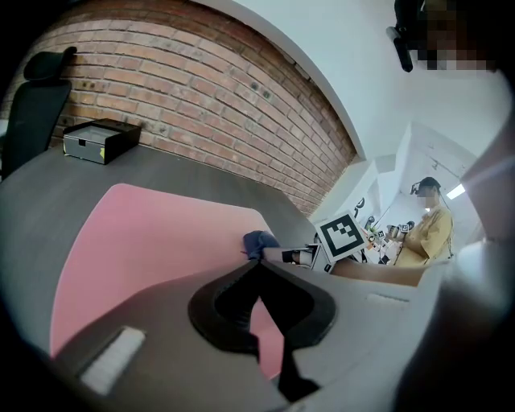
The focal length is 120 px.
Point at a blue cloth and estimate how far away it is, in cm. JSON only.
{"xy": [256, 241], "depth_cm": 26.9}
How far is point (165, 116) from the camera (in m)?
0.371
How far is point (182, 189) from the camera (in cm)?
32.2
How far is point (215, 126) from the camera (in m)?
0.487
